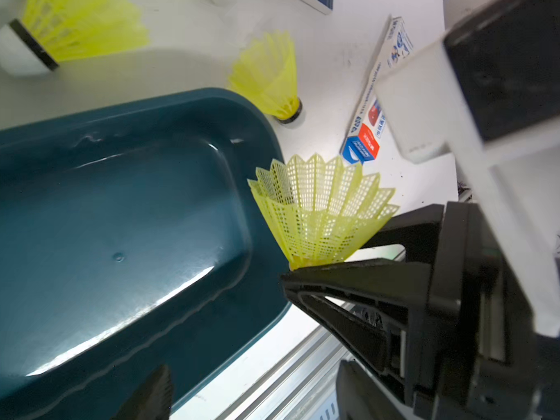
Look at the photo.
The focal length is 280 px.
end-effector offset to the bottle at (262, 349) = not visible
the box at (67, 256) L-R distance from jaws = left 5.1 inches
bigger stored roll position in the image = not found
the small blue-and-red card pack at (372, 116) horizontal offset from tool tip = right 5.5 inches
